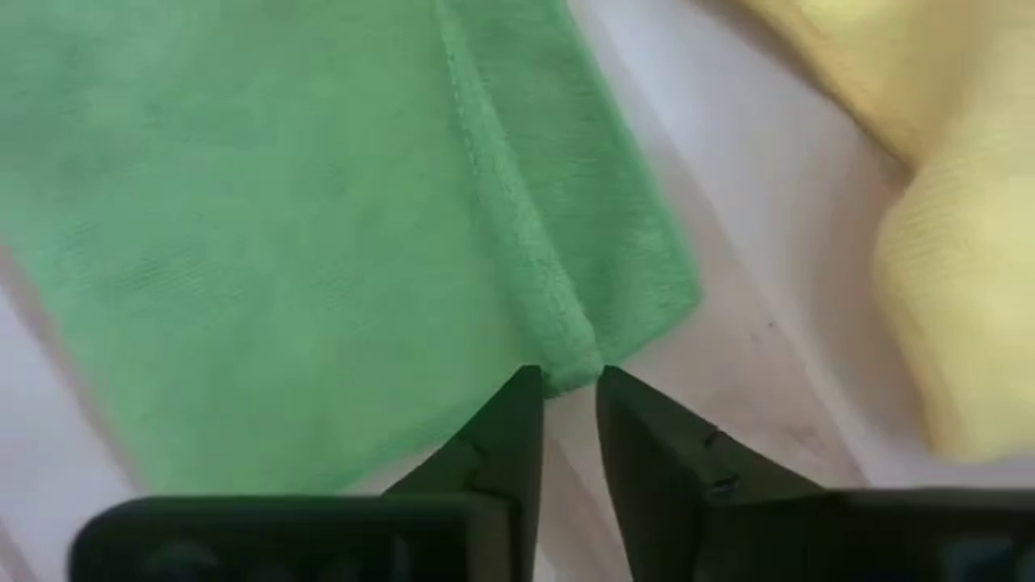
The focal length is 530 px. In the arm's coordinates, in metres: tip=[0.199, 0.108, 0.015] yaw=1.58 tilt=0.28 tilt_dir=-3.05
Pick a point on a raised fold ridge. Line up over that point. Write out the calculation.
Raised fold ridge: pixel (563, 359)
Going straight down, the gripper lands at: (561, 354)
Gap right in the picture ~ 0.000 m
Gap up in the picture ~ -0.001 m
Picture right, in the arm's axes = (cos(yaw), sin(yaw)) = (cos(1.58), sin(1.58)) = (-0.009, 1.000)
Picture up, in the arm's axes = (-sin(yaw), cos(yaw)) = (-1.000, -0.009)
Move = gap right * picture right + gap up * picture up = 0.000 * (-0.009, 1.000) + (-0.001) * (-1.000, -0.009) = (0.001, 0.000) m
New position = tip + move = (0.199, 0.108) + (0.001, 0.000) = (0.200, 0.108) m
Distance to move = sqrt(0.001**2 + 0.000**2) = 0.001 m
Lined up before moving (within 0.02 m)? 0.001 < 0.02, so yes
